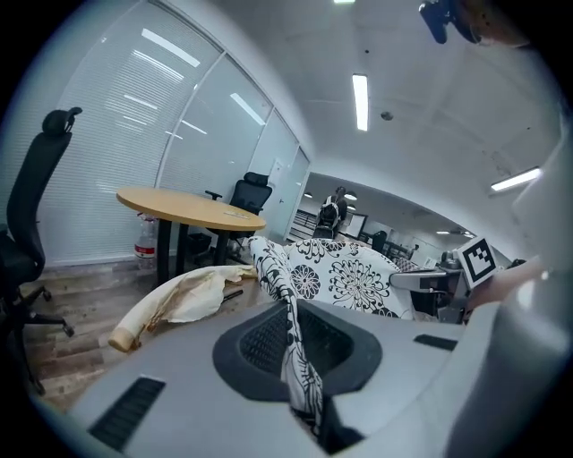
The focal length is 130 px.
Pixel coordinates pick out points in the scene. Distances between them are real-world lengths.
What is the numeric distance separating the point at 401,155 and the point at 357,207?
2737 millimetres

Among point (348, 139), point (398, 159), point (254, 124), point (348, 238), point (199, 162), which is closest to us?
point (199, 162)

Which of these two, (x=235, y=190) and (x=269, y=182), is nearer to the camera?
(x=235, y=190)

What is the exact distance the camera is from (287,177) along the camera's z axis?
277.3 cm

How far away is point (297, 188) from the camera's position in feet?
10.99

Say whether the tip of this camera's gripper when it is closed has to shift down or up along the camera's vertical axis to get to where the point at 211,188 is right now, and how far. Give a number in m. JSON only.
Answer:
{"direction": "up", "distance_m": 0.559}

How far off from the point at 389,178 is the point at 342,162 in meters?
1.22

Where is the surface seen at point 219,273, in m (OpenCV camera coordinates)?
(-0.149, 0.095, 0.273)

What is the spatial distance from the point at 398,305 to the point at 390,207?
5.89m

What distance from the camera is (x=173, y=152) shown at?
92.7cm

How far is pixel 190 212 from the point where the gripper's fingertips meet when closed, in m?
0.59

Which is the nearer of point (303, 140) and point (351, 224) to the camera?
point (351, 224)

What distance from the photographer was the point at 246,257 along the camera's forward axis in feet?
6.38

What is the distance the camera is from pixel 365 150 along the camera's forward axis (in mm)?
2854

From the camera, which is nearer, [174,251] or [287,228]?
[174,251]

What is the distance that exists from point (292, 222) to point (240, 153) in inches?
91.40

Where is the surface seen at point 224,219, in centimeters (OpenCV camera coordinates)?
(-29.3, -5.1, 59.3)

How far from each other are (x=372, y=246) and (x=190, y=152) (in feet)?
10.70

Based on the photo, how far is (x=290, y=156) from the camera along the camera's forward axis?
8.367 ft

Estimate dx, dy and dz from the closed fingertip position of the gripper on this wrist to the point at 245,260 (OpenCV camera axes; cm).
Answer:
(-59.4, 37.4, 172.7)

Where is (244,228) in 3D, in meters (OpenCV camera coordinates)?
(-0.198, -0.009, 0.613)

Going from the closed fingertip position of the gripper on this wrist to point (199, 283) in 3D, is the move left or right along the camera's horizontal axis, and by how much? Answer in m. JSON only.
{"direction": "left", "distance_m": 0.185}

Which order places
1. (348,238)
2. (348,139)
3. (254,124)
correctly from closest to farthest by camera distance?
(254,124) < (348,238) < (348,139)

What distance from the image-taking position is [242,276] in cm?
33.7

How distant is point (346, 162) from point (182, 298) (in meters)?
3.83

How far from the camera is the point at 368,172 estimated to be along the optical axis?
9.370 feet

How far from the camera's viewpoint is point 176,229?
1.24 meters
